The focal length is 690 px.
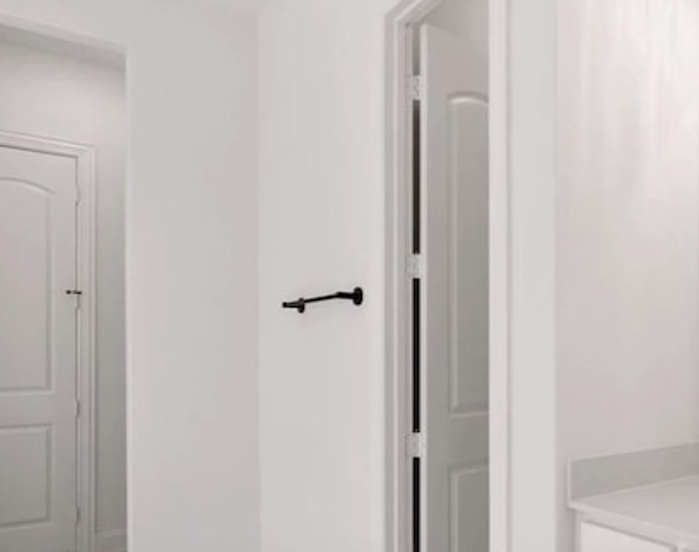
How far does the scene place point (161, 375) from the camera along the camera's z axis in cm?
297

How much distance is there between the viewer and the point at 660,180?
5.57ft

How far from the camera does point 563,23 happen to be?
1517mm

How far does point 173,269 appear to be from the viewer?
3011 mm

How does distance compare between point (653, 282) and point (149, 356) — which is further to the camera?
point (149, 356)

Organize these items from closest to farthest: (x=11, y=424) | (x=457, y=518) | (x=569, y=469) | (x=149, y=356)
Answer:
(x=569, y=469) → (x=457, y=518) → (x=149, y=356) → (x=11, y=424)

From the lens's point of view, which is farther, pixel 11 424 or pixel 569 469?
pixel 11 424

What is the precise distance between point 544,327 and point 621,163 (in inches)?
17.9

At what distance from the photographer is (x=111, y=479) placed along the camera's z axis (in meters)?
3.72

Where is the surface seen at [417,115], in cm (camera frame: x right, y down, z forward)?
(23, -54, 231)

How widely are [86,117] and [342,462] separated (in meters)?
2.42

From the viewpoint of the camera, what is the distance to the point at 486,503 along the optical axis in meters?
2.39

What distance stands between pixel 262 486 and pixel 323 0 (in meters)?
2.08

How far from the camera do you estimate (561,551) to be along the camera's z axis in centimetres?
149

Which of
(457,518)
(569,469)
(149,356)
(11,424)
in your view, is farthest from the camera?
(11,424)

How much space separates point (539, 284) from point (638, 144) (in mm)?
463

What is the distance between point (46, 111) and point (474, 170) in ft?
7.81

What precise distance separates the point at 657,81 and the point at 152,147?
6.72ft

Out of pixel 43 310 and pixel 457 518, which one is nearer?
pixel 457 518

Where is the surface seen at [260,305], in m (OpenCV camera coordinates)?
(-0.40, 0.13, 3.17)

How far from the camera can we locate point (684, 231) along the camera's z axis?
1.75 meters

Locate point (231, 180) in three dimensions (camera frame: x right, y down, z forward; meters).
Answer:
(-0.53, -0.43, 3.15)

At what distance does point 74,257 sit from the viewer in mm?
3671
